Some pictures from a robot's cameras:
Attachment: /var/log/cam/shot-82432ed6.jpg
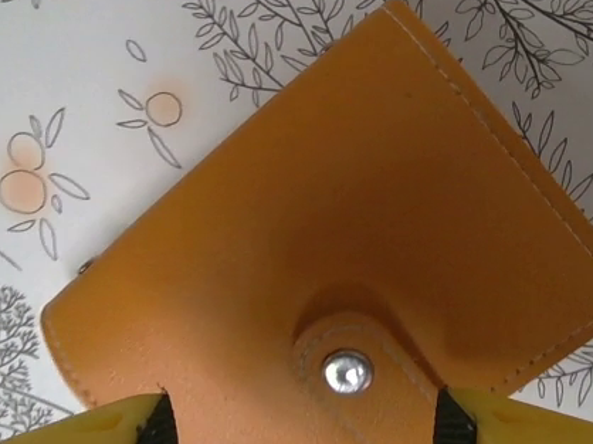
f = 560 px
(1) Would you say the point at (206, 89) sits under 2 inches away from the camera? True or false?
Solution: false
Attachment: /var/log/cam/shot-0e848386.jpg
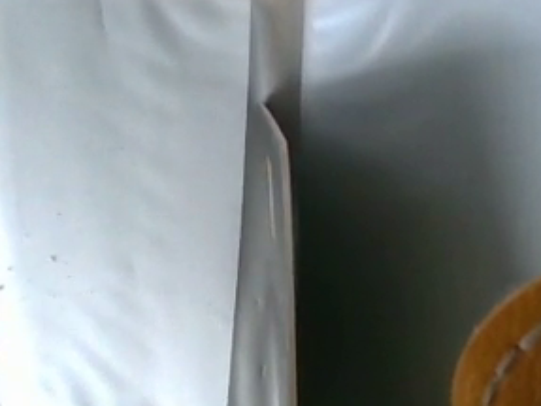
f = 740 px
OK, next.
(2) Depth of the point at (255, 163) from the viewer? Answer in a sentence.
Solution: That's 4.1 inches.
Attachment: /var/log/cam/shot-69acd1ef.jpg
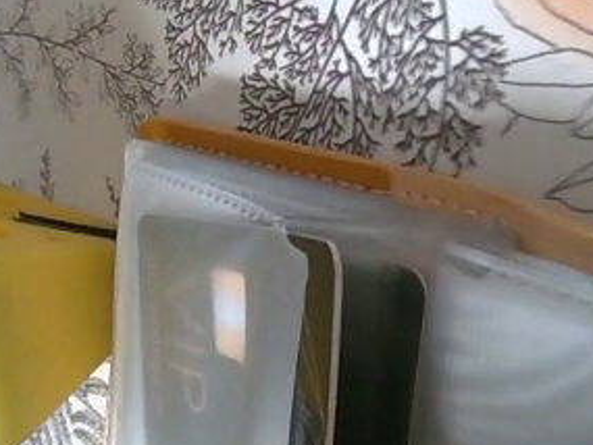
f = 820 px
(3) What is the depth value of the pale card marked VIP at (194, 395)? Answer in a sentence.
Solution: I'd say 4.2 inches.
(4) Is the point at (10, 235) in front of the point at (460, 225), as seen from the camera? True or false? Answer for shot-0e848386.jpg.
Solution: false
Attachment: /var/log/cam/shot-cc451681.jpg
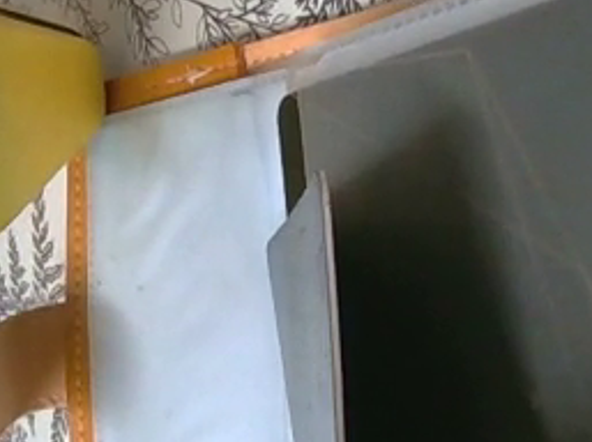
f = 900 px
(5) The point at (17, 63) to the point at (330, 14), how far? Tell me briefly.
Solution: approx 1.9 inches
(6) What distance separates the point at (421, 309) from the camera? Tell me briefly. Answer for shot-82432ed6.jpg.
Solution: Somewhere near 4.2 inches.
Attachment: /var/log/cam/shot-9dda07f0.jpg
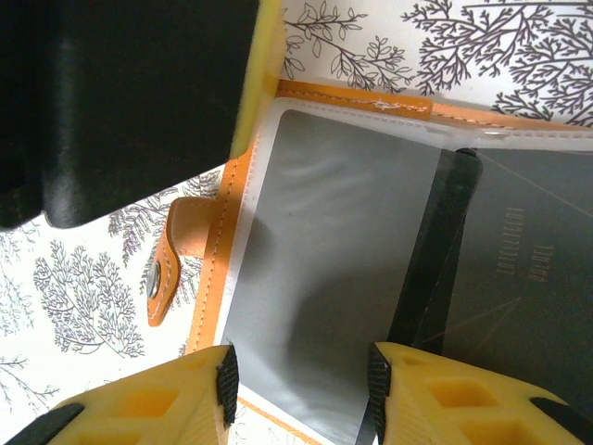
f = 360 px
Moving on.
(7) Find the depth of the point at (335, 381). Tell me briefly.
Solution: Maybe 4.0 inches.
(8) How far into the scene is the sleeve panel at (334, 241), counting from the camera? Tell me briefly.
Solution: Approximately 3.8 inches.
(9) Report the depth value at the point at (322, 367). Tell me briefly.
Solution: About 4.0 inches from the camera.
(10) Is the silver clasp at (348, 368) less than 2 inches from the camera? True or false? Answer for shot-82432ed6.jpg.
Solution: false
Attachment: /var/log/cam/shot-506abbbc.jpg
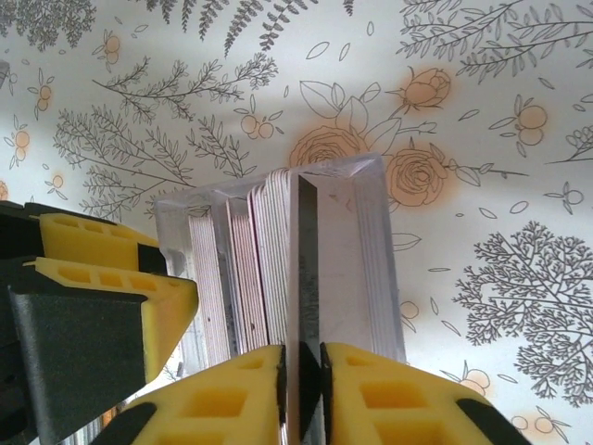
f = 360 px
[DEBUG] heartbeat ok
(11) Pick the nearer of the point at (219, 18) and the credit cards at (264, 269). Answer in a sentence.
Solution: The credit cards at (264, 269) sit closer.
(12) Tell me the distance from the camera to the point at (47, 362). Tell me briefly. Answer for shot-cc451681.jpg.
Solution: 7.2 inches from the camera.
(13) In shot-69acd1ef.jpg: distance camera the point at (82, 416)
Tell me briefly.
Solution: Around 7.0 inches.
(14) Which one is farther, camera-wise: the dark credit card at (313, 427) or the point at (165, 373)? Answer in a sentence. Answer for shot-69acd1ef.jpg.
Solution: The farther one is the point at (165, 373).
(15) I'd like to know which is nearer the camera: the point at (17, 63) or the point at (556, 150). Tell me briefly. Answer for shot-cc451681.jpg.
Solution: The point at (556, 150), it seems.
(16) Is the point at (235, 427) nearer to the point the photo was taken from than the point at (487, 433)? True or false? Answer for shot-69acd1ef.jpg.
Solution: false
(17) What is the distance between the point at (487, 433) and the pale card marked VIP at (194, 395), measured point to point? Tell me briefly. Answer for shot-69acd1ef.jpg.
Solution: 1.7 inches or so.
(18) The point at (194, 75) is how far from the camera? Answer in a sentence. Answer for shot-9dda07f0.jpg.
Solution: It's 2.5 inches away.
